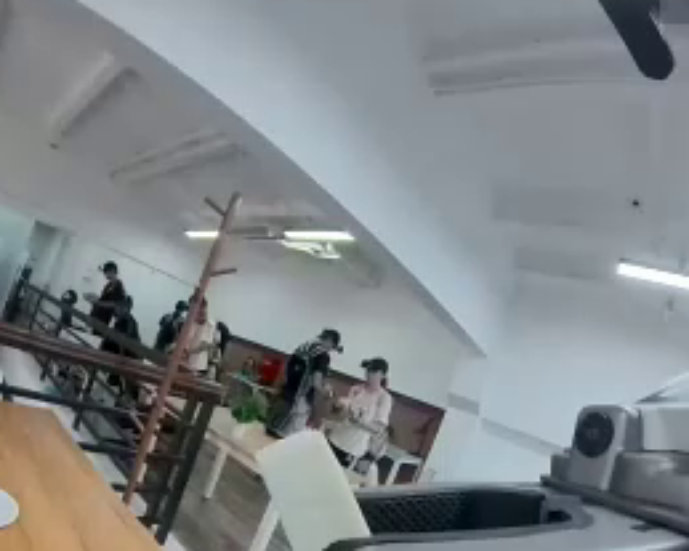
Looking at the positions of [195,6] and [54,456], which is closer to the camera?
[54,456]

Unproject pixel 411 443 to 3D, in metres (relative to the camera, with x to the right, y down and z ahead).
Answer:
(0.815, 1.857, 4.373)

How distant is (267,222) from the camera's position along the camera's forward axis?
17.647ft

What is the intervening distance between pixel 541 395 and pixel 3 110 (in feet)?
24.418

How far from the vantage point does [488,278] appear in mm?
3978

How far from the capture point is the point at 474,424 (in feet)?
13.344

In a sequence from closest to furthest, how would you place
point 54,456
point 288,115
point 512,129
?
1. point 54,456
2. point 288,115
3. point 512,129

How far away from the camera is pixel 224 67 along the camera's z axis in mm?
1566

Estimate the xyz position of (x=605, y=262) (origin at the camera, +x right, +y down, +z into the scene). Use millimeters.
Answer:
(2533, -208, 3842)

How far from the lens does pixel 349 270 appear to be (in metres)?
5.409

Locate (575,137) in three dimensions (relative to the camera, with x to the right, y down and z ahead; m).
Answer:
(1.603, -0.978, 2.757)

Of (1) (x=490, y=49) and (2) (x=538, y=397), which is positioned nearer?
(1) (x=490, y=49)

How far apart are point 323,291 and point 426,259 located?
2.797 m

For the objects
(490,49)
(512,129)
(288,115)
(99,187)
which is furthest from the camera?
(99,187)

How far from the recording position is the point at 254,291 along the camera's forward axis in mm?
5981

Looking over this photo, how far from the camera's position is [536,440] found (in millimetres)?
3726

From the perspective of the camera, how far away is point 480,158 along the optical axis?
3304 mm

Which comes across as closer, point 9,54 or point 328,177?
point 328,177

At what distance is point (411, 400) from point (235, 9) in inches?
162.39

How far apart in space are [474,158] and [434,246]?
37.11 inches

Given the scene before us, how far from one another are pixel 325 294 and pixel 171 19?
14.359 feet

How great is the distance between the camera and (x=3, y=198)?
14.232 ft

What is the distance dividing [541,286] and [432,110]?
2395 millimetres
